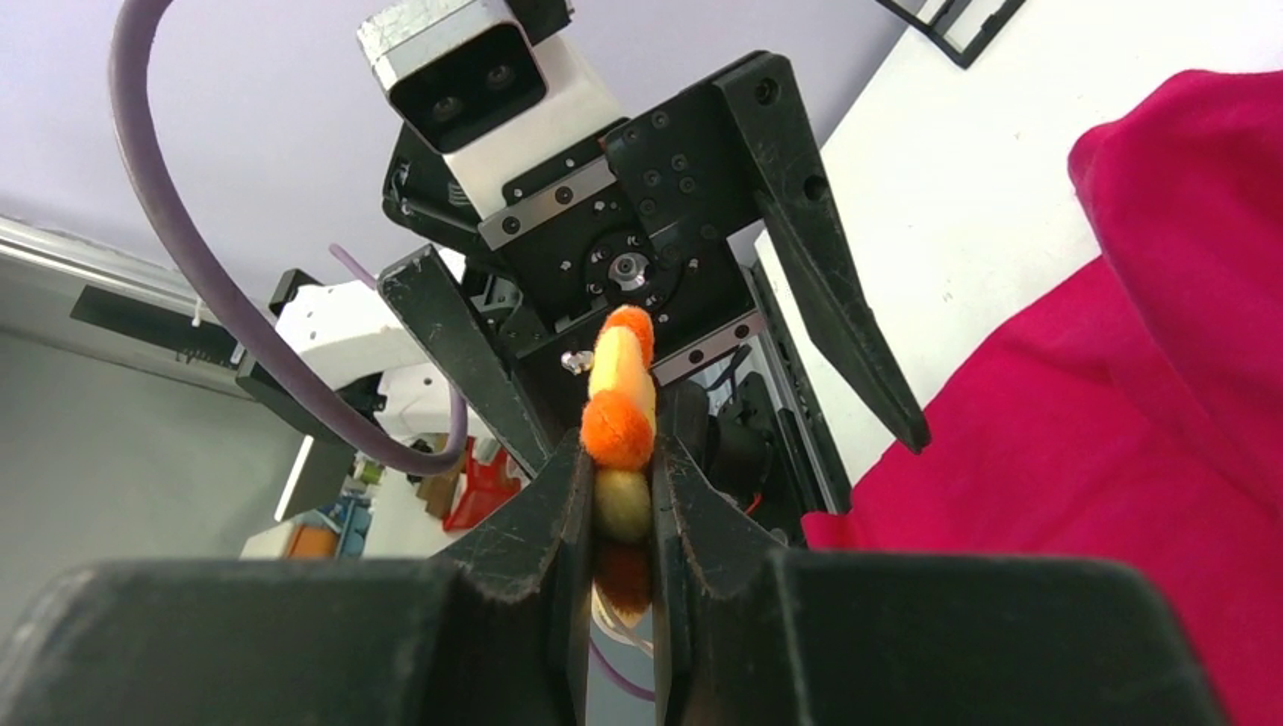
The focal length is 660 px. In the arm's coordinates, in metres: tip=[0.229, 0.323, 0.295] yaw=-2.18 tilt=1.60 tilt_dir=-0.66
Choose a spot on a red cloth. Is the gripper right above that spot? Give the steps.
Red cloth: pixel (1102, 454)
Spot straight below the gripper: (1277, 656)
Offset right in the picture ≈ -0.015 m
Offset up in the picture ≈ 0.103 m
Picture right, in the arm's axes = (cos(yaw), sin(yaw)) = (cos(-2.18), sin(-2.18)) = (-0.572, -0.820)
Picture up, in the arm's axes = (-sin(yaw), cos(yaw)) = (0.820, -0.572)
Move = offset right × picture right + offset up × picture up = -0.015 × (-0.572, -0.820) + 0.103 × (0.820, -0.572) = (0.093, -0.047) m
Goal = tip + move = (0.229, 0.323) + (0.093, -0.047) = (0.322, 0.276) m
Length of the move = √(0.093² + (-0.047)²) = 0.104 m
Lined up (within 0.02 m)? 0.104 ≥ 0.02, so no
